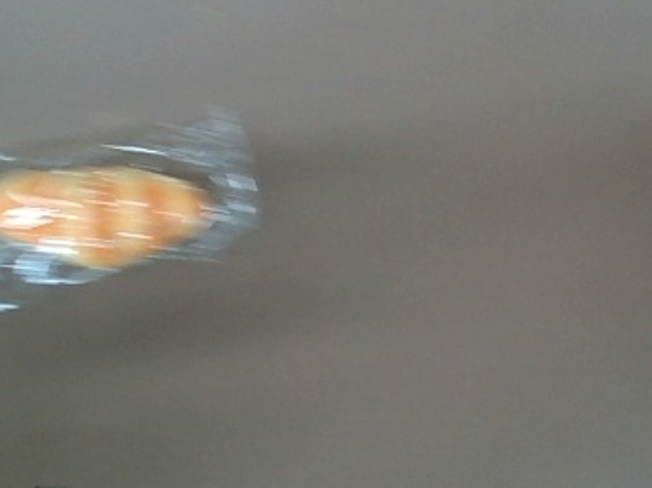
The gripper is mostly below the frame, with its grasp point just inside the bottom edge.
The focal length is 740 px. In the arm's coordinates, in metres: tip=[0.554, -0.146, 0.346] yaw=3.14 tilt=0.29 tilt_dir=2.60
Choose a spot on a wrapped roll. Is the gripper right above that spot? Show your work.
Wrapped roll: at (75, 212)
Spot straight below the gripper: (181, 151)
Gap right in the image ~ -0.069 m
Gap up in the image ~ -0.032 m
Image right, in the arm's axes = (cos(yaw), sin(yaw)) = (cos(3.14), sin(3.14)) = (-1.000, 0.002)
Image up, in the arm's axes = (-sin(yaw), cos(yaw)) = (-0.002, -1.000)
Move = gap right * image right + gap up * image up = -0.069 * (-1.000, 0.002) + (-0.032) * (-0.002, -1.000) = (0.069, 0.032) m
New position = tip + move = (0.554, -0.146) + (0.069, 0.032) = (0.623, -0.114) m
Length of the move = sqrt(0.069**2 + 0.032**2) = 0.076 m
Lined up (within 0.02 m)? 0.076 >= 0.02, so no
